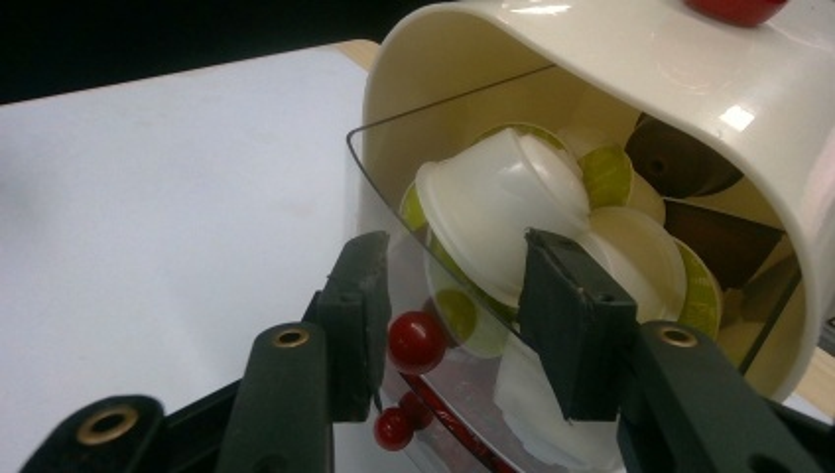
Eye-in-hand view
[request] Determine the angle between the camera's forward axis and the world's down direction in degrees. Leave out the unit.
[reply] 43
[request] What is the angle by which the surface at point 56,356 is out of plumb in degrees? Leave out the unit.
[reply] 90
